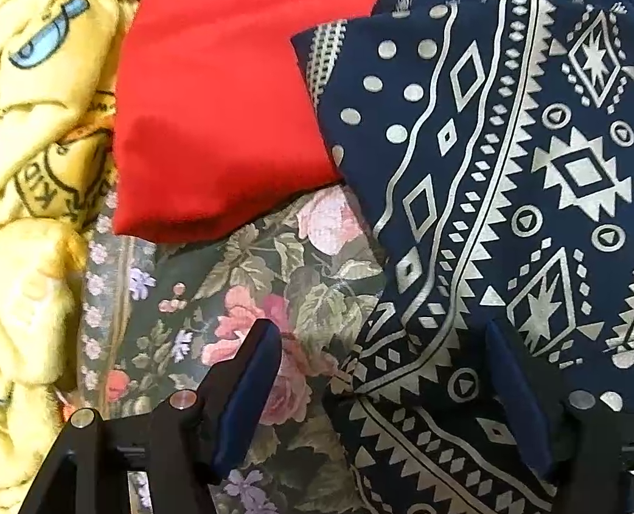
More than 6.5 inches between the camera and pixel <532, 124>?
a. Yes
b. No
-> b.
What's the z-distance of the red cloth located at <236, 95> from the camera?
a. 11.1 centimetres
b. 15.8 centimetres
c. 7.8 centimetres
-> b.
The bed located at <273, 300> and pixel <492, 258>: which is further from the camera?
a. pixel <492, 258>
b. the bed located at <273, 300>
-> b.
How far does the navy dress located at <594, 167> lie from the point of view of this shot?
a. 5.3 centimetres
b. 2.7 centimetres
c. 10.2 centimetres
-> c.
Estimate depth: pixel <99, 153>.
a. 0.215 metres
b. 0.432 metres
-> a.
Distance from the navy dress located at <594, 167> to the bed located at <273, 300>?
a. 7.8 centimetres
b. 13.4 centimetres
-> b.
